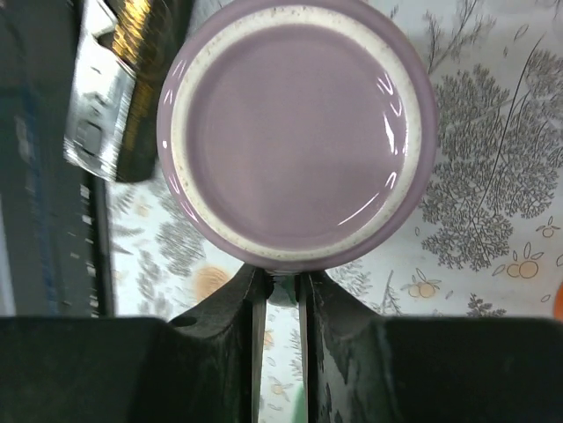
Operator: which one is more distant the point at (221,158) or the point at (486,183)
Robot: The point at (486,183).
Operator: Which of the two, the point at (54,304) or the point at (441,130), is further from the camera?
Robot: The point at (54,304).
Operator: How far are the point at (531,231) and the point at (221,158) from each other?
Robot: 19.5 cm.
Operator: How far from the camera would you say the point at (510,204) is?
Robot: 20.3 cm.
